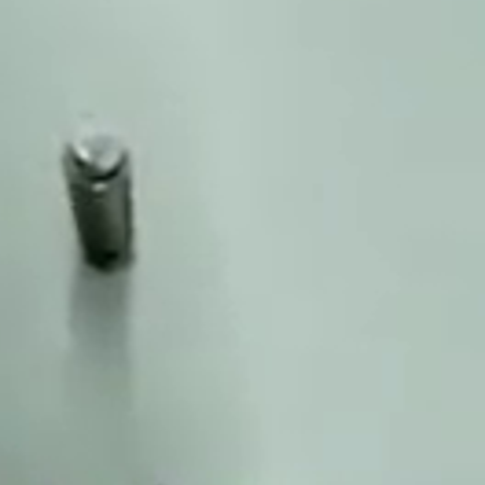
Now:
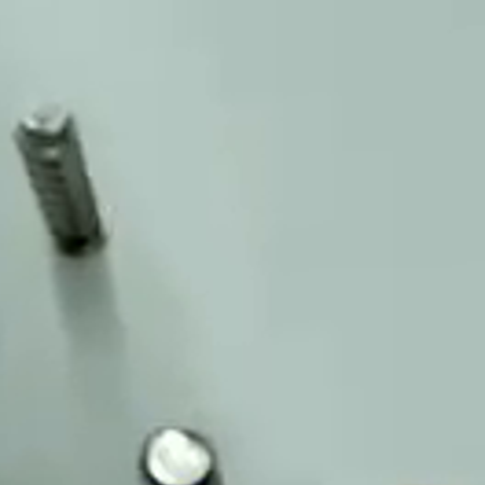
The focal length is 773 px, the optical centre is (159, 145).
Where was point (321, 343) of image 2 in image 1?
[323, 422]
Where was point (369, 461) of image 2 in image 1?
out of view
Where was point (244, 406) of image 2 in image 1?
[232, 467]
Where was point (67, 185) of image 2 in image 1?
[107, 212]
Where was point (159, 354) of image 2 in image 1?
[163, 394]
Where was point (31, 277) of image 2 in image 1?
[52, 280]
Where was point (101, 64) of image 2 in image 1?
[173, 61]
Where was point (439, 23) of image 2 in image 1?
out of view
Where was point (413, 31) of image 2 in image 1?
out of view
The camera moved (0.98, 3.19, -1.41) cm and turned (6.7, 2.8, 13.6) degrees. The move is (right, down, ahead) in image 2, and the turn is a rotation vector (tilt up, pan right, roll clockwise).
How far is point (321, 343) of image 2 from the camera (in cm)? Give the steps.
Match in image 1: (323, 422)
Lens distortion: too large to triangulate
Estimated depth ~ 20.4 cm
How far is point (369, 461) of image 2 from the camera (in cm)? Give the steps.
Match in image 1: out of view, so can't triangulate
Estimated depth ~ 18.4 cm
